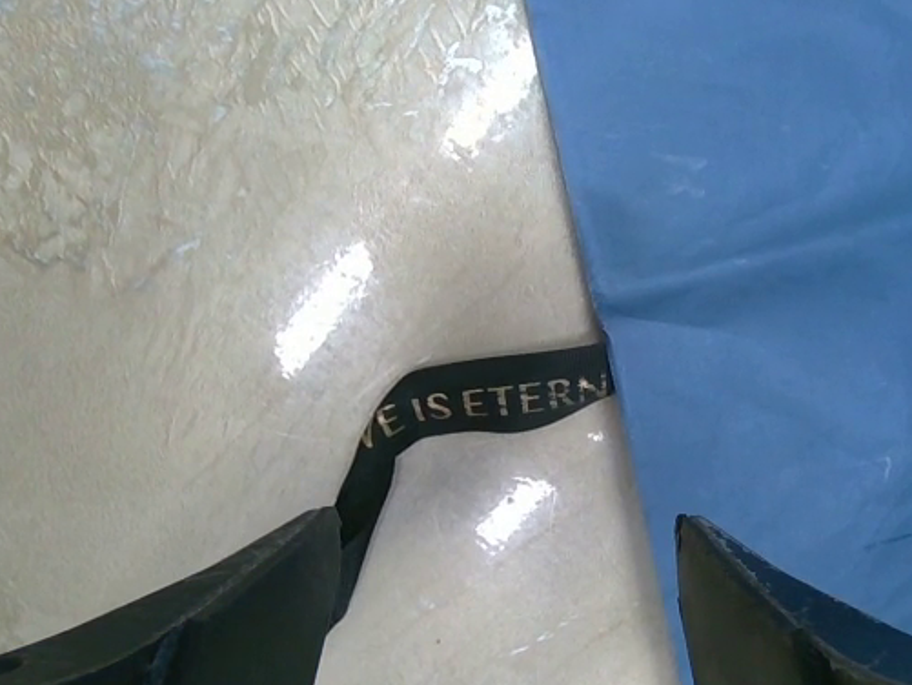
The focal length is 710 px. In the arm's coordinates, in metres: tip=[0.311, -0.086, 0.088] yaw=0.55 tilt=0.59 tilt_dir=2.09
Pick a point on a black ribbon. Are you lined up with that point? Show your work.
Black ribbon: at (481, 410)
Where the gripper would land: (510, 434)
Offset right in the picture ≈ -0.008 m
Offset up in the picture ≈ 0.007 m
Picture right, in the arm's axes = (cos(yaw), sin(yaw)) = (cos(0.55), sin(0.55)) = (0.853, 0.523)
Picture up, in the arm's axes = (-sin(yaw), cos(yaw)) = (-0.523, 0.853)
Move = offset right × picture right + offset up × picture up = -0.008 × (0.853, 0.523) + 0.007 × (-0.523, 0.853) = (-0.010, 0.002) m
Goal = tip + move = (0.311, -0.086) + (-0.010, 0.002) = (0.301, -0.084) m
Distance to move = √((-0.010)² + 0.002²) = 0.010 m
Lined up (within 0.02 m)? 0.010 < 0.02, so yes
